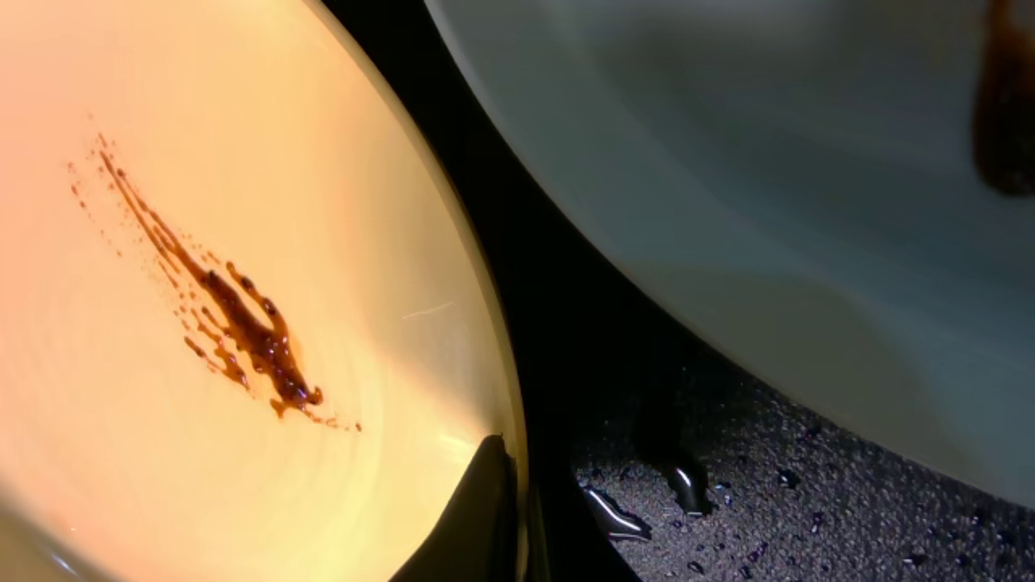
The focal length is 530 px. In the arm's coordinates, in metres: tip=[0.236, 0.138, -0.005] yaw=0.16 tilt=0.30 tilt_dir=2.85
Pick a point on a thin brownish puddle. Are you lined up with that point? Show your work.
Thin brownish puddle: pixel (238, 340)
Going straight down, the gripper lands at: (516, 471)
Error right in the image ≈ -0.057 m
Error up in the image ≈ 0.020 m
Image right, in the arm's axes = (cos(yaw), sin(yaw)) = (cos(0.16), sin(0.16)) = (0.987, 0.159)
Image up, in the arm's axes = (-sin(yaw), cos(yaw)) = (-0.159, 0.987)
Move = error right * image right + error up * image up = -0.057 * (0.987, 0.159) + 0.020 * (-0.159, 0.987) = (-0.059, 0.011) m
New position = tip + move = (0.236, 0.138) + (-0.059, 0.011) = (0.177, 0.149) m
Distance to move = sqrt((-0.059)^2 + 0.011^2) = 0.060 m
Lined up (within 0.02 m)? 0.060 >= 0.02, so no
